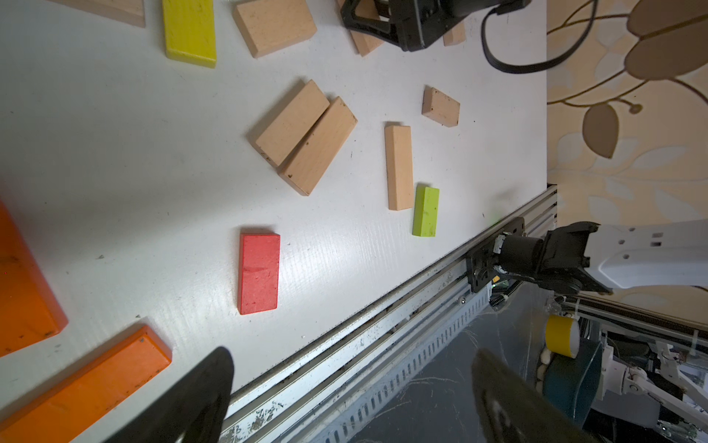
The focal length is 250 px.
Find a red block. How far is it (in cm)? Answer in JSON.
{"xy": [259, 246], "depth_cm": 19.7}
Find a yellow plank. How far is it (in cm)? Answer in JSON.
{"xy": [190, 37], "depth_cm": 16.1}
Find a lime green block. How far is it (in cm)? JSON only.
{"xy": [426, 194], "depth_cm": 30.9}
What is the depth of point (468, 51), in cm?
35.4
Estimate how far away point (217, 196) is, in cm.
18.9
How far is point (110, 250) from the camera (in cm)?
15.7
